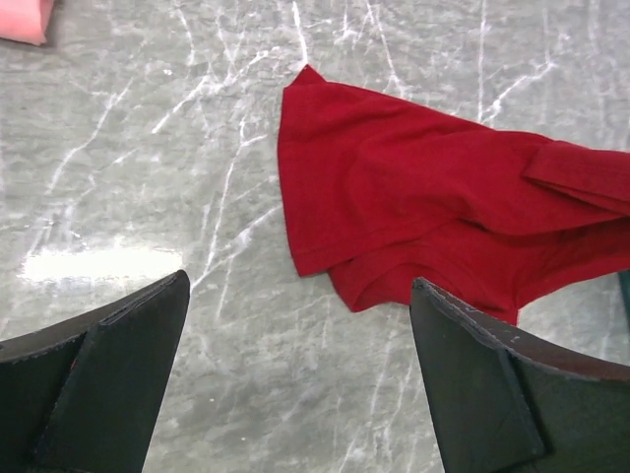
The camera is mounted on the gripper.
(1) Which one's nearer, point (67, 149) or point (576, 96)?
Solution: point (67, 149)
(2) Could you estimate how far point (323, 274) is from the camera? Round it.
Solution: 39 centimeters
(3) Okay, point (104, 301) versus point (337, 185): which one's closer to the camera?
Solution: point (104, 301)
